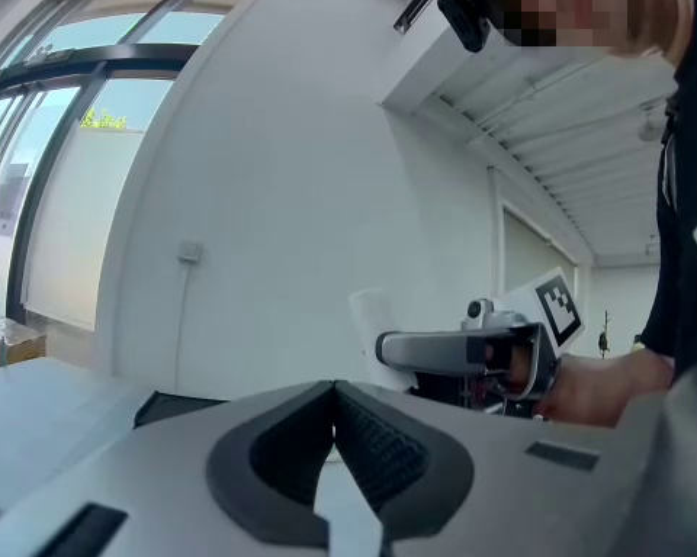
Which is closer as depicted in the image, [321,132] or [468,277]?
[321,132]

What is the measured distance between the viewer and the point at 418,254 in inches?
48.61

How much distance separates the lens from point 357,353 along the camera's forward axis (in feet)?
3.433

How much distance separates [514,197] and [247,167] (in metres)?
2.315

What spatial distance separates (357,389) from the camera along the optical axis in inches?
3.98

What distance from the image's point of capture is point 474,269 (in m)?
1.448

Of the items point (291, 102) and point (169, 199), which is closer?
point (169, 199)

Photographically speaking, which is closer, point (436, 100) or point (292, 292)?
point (292, 292)

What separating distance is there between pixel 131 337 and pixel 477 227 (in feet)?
6.935

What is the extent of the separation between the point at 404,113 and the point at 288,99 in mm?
794

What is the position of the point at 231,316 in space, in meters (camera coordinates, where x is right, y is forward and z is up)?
(-0.479, 0.822, -0.161)

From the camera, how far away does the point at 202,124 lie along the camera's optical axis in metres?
0.781

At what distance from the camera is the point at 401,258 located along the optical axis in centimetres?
118.0

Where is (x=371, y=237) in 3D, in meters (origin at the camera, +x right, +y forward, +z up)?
(0.116, 1.109, 0.211)

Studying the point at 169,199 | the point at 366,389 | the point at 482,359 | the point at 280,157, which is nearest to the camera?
the point at 366,389

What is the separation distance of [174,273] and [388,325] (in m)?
0.922

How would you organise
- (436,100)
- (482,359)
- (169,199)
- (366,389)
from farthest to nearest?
1. (436,100)
2. (169,199)
3. (482,359)
4. (366,389)

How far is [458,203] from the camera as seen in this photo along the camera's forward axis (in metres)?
1.422

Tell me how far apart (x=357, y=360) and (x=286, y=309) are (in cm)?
43.3

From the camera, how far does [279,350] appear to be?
895 millimetres

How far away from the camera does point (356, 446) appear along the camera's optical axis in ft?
0.280

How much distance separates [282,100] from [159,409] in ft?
4.615

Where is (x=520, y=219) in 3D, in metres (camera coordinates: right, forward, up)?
(1.787, 1.950, 0.596)
